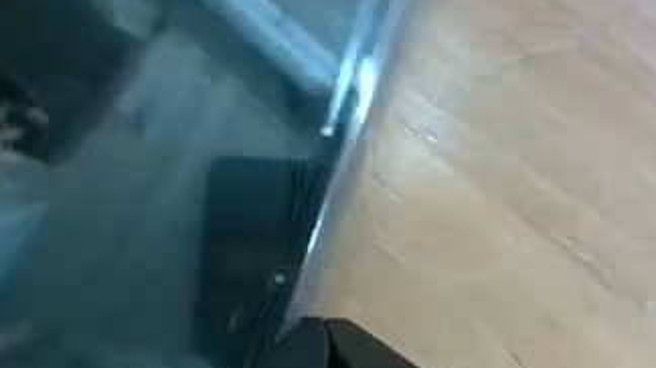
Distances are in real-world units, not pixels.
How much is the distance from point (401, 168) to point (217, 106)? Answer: 3.0 cm
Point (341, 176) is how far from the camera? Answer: 10.2 cm
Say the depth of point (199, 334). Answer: 11.1 cm
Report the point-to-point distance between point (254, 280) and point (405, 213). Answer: 2.7 cm
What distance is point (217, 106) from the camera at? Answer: 10.4 cm
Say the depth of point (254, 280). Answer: 10.8 cm
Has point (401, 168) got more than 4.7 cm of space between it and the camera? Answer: yep
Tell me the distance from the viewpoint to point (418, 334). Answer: 10.3 cm
